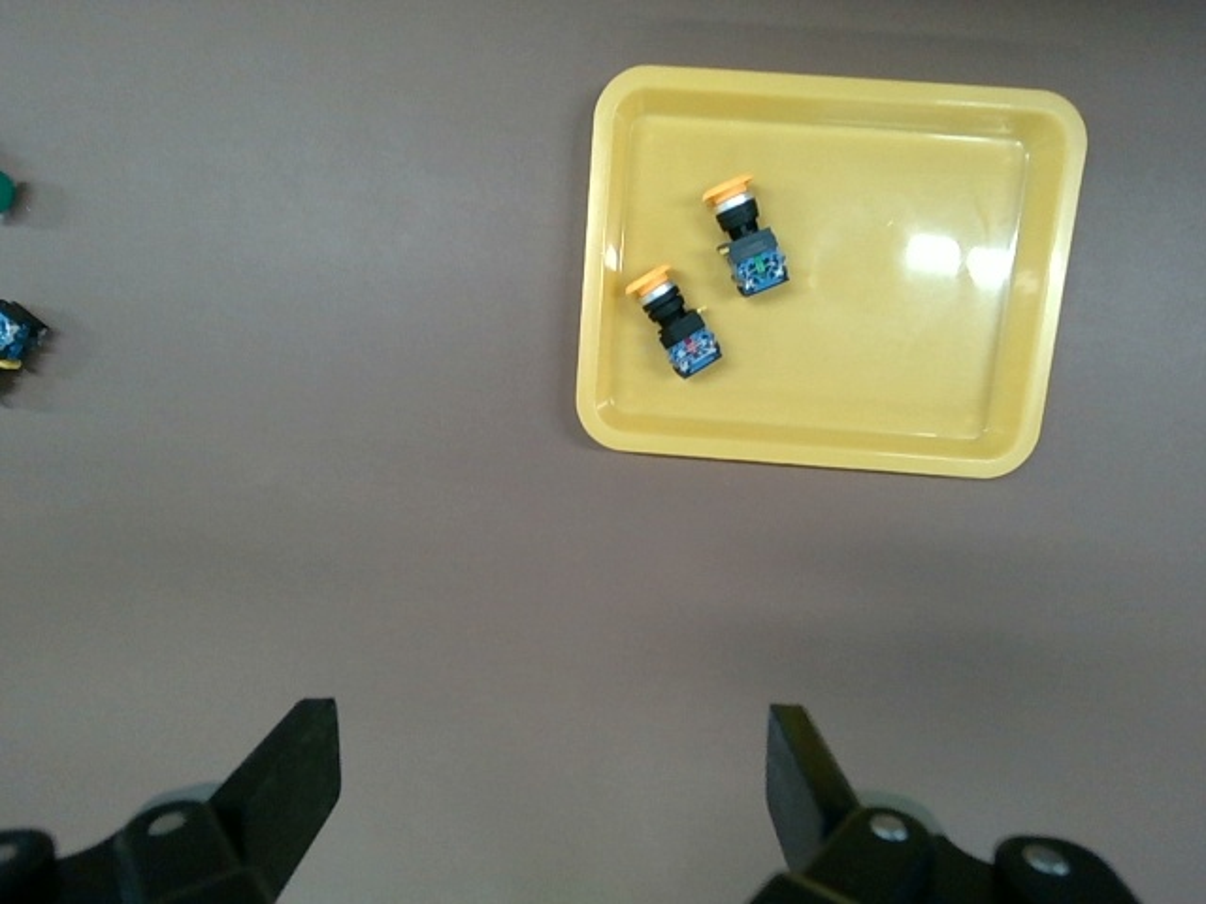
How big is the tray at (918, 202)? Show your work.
True span ≈ 33.7 cm
Edge pixels: (586, 255), (1062, 287)
Apparent span = √((1062 - 586)² + (287 - 255)²) = 477 px
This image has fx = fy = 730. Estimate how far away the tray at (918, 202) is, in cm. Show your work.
Distance = focal length · true span / apparent span = 730 · 33.7 / 477 = 51.6 cm
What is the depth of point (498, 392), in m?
0.560
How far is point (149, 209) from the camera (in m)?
0.546
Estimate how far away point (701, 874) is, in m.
0.618
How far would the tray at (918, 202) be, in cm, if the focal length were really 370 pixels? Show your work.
Distance = focal length · true span / apparent span = 370 · 33.7 / 477 = 26.1 cm
